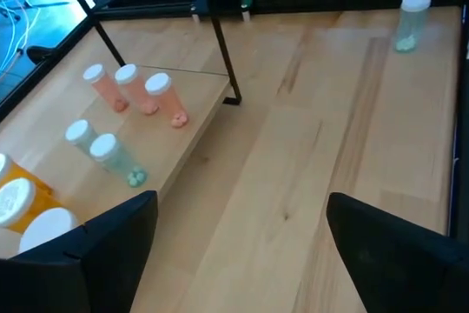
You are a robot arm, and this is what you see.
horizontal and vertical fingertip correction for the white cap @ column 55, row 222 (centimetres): 13.3 to the left; 6.2 down
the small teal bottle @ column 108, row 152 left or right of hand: left
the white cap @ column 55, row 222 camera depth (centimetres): 21.2
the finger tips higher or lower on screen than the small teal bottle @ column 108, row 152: lower
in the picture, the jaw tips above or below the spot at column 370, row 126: below
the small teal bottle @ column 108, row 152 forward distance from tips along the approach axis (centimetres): 13.9
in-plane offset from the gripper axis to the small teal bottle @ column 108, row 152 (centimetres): 10.6 to the left; 2.4 down
